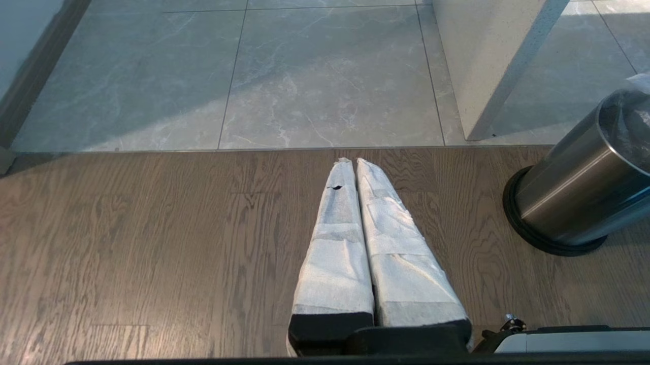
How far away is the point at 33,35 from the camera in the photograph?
100.8 cm

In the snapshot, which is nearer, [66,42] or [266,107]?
[266,107]

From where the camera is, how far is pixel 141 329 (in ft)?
2.238

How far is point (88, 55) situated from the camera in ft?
3.561

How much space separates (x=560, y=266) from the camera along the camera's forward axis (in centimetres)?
71.2

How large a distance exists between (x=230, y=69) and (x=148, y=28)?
1.254ft

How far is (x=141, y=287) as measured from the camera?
72.3cm

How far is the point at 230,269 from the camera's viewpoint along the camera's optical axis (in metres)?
0.733

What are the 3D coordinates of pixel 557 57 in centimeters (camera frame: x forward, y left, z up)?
(101.2, -73.2, 41.1)

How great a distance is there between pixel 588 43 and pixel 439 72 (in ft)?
1.649

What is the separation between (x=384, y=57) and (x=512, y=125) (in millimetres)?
427

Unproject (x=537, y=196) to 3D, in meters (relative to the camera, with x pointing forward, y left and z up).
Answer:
(0.680, -0.447, -0.016)

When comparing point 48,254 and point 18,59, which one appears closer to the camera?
point 48,254

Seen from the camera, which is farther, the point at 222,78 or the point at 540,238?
the point at 222,78

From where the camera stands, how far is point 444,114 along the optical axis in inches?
36.24

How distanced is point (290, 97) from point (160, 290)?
611mm

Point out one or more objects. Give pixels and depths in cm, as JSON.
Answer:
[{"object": "bin", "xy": [573, 197], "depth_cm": 59.5}]

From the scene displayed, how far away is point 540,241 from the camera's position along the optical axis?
72.0 cm
